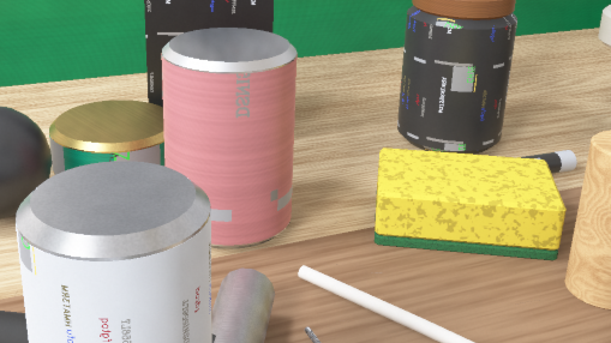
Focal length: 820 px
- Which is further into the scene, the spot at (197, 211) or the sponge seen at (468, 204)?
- The sponge seen at (468, 204).
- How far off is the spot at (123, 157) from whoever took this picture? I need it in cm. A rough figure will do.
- Roughly 51 centimetres.
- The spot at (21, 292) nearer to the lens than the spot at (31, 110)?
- Yes.
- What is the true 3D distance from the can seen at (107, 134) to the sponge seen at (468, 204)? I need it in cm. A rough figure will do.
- Roughly 23 centimetres.
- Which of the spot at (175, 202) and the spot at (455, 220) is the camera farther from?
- The spot at (455, 220).
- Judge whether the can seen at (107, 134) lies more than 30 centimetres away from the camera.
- Yes.
